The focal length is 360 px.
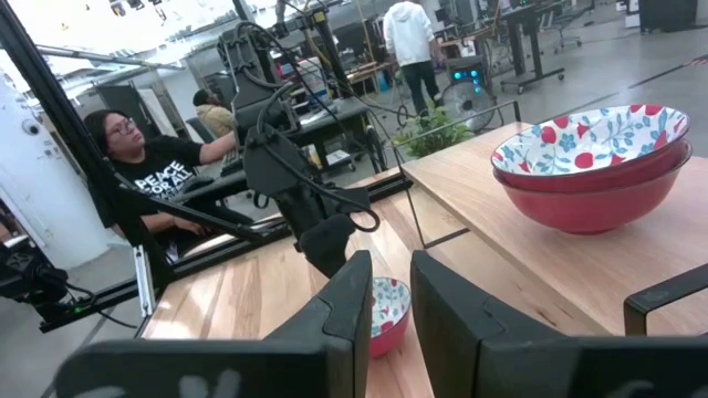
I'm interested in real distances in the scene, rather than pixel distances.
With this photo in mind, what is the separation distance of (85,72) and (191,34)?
3.892ft

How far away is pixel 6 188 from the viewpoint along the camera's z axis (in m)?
3.302

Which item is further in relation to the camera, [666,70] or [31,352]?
[666,70]

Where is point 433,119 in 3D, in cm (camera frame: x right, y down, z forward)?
(16.9, -17.6, 77.6)

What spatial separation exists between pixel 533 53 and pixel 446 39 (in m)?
1.137

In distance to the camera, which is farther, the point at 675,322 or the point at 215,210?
the point at 215,210

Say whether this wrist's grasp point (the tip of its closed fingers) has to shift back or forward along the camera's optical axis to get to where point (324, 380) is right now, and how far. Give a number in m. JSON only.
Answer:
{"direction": "back", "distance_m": 0.072}

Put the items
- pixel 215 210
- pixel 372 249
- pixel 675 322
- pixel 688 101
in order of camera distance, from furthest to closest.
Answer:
1. pixel 688 101
2. pixel 215 210
3. pixel 372 249
4. pixel 675 322

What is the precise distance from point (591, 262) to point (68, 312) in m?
0.983

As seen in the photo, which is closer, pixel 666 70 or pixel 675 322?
pixel 675 322

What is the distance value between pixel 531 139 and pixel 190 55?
15.539 ft

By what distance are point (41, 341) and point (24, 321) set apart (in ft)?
2.237

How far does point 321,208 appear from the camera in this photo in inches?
18.06

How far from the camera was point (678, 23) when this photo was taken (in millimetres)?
4235

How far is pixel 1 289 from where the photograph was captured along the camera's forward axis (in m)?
0.717

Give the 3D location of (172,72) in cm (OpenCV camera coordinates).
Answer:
(-217.5, -153.1, 422.7)

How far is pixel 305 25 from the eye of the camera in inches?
58.77

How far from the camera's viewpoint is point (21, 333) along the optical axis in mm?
2925

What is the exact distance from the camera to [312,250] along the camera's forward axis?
389 mm

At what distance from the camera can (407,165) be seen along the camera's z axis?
1.758 feet

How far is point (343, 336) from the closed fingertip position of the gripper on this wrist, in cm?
5.2

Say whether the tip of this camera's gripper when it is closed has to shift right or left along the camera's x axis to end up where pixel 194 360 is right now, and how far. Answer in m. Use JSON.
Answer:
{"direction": "left", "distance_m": 0.027}

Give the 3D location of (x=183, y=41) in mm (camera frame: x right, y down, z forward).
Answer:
(-2002, -1860, 4138)

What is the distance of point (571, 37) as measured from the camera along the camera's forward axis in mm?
4826

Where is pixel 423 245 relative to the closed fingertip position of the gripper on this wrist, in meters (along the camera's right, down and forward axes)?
(0.103, 0.056, 0.490)

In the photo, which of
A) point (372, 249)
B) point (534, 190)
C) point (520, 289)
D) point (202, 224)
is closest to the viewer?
point (534, 190)

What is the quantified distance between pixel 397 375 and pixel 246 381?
0.396m
